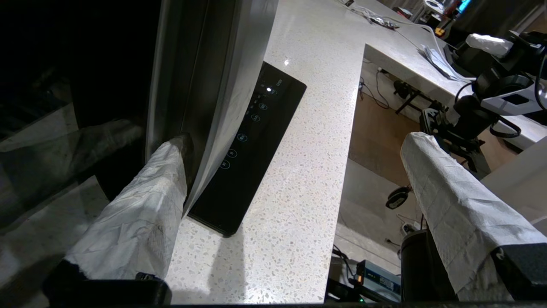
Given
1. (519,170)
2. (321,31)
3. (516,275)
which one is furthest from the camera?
(321,31)

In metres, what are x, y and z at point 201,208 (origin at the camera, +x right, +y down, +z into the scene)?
(-0.068, 0.047, 0.259)

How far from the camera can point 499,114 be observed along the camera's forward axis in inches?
22.41

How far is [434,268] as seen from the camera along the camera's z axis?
0.464 meters

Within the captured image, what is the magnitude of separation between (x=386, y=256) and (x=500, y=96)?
975mm

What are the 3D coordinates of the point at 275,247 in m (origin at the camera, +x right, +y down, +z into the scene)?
(0.001, 0.087, 0.270)

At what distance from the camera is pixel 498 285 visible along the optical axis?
66 millimetres

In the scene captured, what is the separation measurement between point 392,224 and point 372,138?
0.625 m

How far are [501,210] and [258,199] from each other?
235mm

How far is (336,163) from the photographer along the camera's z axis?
1.252ft

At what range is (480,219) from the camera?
0.074 m

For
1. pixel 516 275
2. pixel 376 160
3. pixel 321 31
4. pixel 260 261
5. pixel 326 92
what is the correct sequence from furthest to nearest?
pixel 376 160 → pixel 321 31 → pixel 326 92 → pixel 260 261 → pixel 516 275

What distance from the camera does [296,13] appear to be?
2.325ft

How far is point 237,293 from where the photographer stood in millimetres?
231

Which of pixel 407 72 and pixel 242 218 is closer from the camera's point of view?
pixel 242 218

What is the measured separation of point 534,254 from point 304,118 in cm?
36.4

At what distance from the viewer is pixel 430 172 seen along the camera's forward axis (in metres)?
0.097

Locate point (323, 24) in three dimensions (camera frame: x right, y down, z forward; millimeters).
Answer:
(126, -344, 719)

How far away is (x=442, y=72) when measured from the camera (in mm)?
821

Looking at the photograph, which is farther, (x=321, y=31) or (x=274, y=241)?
(x=321, y=31)

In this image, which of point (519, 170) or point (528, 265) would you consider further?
point (519, 170)

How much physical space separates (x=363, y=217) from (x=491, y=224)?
141.3cm

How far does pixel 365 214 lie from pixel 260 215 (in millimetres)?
1258
